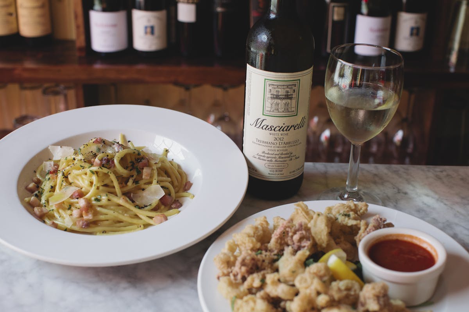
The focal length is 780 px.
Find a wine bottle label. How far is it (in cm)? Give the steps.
Location: (276, 123)
Endpoints: (272, 180), (278, 72)
Apparent span = √((278 − 272)² + (180 − 72)²) = 108 px
Real span ≈ 12.1 cm
Distance from the camera = focal length × real span ÷ apparent span = 780 × 12.1 ÷ 108 = 87.4 cm
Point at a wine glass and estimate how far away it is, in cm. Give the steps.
Location: (360, 102)
Endpoints: (349, 199), (369, 45)
Apparent span = √((369 − 349)² + (199 − 45)²) = 155 px
Real span ≈ 16.9 cm
Distance from the camera = focal length × real span ÷ apparent span = 780 × 16.9 ÷ 155 = 85.0 cm
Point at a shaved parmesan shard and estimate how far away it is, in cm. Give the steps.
Location: (148, 195)
Endpoints: (133, 200), (163, 190)
Apparent span = √((163 − 133)² + (200 − 190)²) = 32 px
Real span ≈ 3.7 cm
Distance from the camera = focal length × real span ÷ apparent span = 780 × 3.7 ÷ 32 = 90.2 cm
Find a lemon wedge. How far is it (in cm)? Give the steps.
Location: (342, 270)
Endpoints: (328, 259), (362, 286)
Apparent span = √((362 − 328)² + (286 − 259)²) = 43 px
Real span ≈ 4.0 cm
Distance from the camera = focal length × real span ÷ apparent span = 780 × 4.0 ÷ 43 = 72.6 cm
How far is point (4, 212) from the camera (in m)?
0.825
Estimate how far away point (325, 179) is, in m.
0.984
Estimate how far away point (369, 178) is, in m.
0.990
